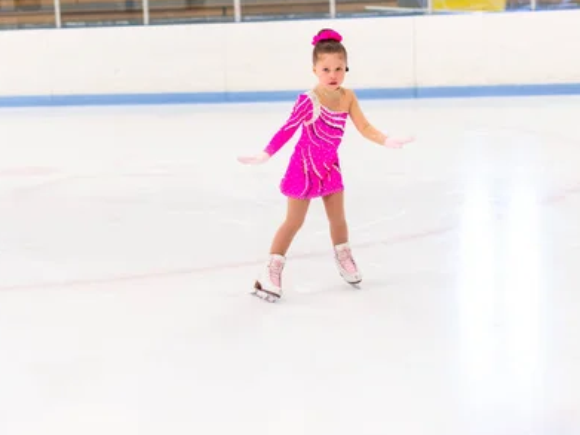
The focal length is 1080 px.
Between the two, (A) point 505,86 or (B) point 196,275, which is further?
(A) point 505,86

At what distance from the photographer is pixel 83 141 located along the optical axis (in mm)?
7012

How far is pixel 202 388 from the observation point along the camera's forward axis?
2.23 meters

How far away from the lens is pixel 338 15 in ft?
30.9

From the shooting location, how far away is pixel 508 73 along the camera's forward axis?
29.7 feet

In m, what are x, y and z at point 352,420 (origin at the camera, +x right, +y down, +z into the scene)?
(0.12, 0.38, 2.03)

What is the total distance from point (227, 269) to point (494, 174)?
200 cm

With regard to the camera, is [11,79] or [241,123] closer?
[241,123]

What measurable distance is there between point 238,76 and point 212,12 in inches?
24.5

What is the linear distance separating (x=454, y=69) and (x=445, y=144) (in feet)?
10.4

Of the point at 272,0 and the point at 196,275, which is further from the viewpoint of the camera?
the point at 272,0

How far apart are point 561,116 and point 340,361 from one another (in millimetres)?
5325

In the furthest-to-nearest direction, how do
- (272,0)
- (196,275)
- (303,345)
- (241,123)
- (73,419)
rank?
(272,0) → (241,123) → (196,275) → (303,345) → (73,419)

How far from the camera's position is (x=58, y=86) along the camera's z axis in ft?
32.7

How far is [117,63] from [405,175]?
5343mm

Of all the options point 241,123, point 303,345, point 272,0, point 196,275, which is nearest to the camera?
point 303,345

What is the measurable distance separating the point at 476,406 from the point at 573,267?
1243mm

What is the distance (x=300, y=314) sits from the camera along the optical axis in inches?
112

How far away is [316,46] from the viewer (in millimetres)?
2915

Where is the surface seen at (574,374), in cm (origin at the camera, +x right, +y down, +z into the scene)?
(59, 33, 225)

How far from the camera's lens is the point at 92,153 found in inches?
250

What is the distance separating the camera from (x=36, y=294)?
310 cm

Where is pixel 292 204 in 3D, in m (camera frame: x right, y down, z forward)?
(0.01, -0.04, 3.05)
